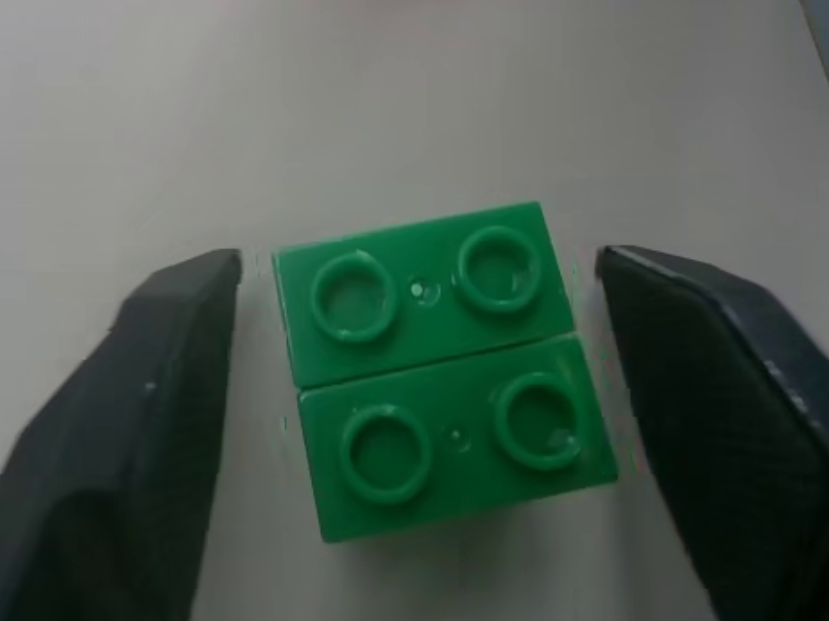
A ruler laid along the small green studded plastic brick at (477, 432) would read about 3 centimeters.
The range from the camera to the small green studded plastic brick at (477, 432) is 8 centimeters.
